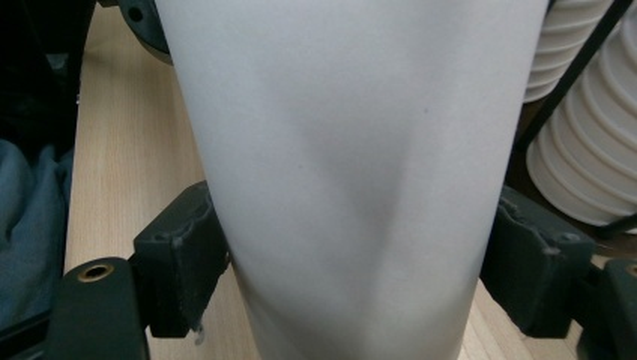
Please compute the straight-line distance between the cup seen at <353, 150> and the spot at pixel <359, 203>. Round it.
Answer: Approximately 1 cm.
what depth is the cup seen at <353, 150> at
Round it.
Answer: Its depth is about 5 cm.
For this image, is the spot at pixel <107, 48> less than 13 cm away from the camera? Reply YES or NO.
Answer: NO.
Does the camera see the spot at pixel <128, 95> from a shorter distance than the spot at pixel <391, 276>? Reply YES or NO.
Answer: NO.
